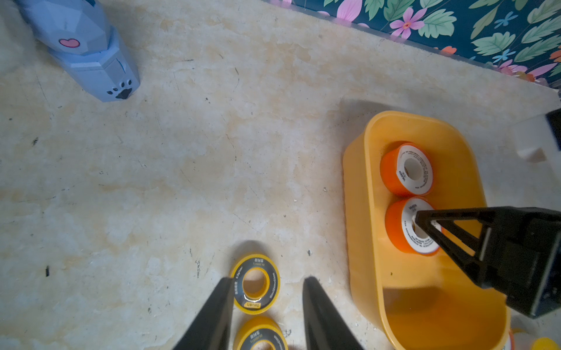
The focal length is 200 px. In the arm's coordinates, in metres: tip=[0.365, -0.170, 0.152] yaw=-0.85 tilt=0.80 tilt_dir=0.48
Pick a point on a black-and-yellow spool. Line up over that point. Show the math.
Black-and-yellow spool: pixel (254, 283)
Spot straight below the gripper: (245, 262)
Gap right in the picture ≈ 0.014 m
Gap up in the picture ≈ -0.023 m
Picture right, in the arm's axes = (cos(yaw), sin(yaw)) = (cos(-0.85), sin(-0.85)) = (0.660, -0.751)
Picture up, in the arm's axes = (-sin(yaw), cos(yaw)) = (0.751, 0.660)
Move = gap right × picture right + gap up × picture up = 0.014 × (0.660, -0.751) + (-0.023) × (0.751, 0.660) = (-0.008, -0.026) m
New position = tip + move = (0.365, -0.170) + (-0.008, -0.026) = (0.357, -0.196) m
Distance to move = √((-0.008)² + (-0.026)²) = 0.027 m
Lined up to begin with (within 0.02 m)? 0.027 ≥ 0.02, so no
